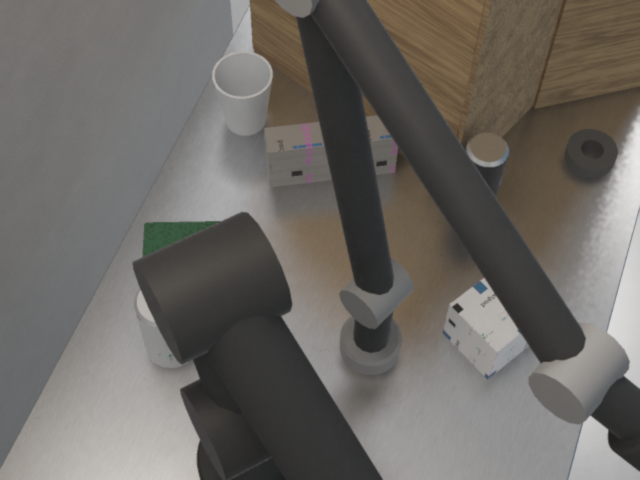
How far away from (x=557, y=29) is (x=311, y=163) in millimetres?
365

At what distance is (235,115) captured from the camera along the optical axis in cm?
151.0

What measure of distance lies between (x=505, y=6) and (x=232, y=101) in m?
0.405

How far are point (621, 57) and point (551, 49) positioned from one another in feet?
0.402

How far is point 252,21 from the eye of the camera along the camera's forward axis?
1578 millimetres

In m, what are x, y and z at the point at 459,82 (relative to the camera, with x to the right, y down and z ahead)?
(0.168, -0.189, 1.334)

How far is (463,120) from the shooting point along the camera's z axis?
138.8 cm

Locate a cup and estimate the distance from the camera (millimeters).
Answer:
[243, 82], 1549 millimeters

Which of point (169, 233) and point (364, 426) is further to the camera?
point (169, 233)

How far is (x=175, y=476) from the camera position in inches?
51.42

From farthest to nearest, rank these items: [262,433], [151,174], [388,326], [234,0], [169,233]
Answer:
[234,0], [151,174], [169,233], [388,326], [262,433]

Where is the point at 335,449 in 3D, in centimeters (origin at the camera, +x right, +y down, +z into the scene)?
(1.5, 20.0, 106.2)

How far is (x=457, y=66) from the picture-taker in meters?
1.315

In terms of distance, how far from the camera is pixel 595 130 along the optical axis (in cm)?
154.7

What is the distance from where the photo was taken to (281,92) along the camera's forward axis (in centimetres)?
159.8

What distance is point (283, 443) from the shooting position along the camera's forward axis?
105.5 centimetres

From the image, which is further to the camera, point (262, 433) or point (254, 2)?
point (254, 2)

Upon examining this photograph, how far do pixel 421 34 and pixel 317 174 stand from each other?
0.270 m
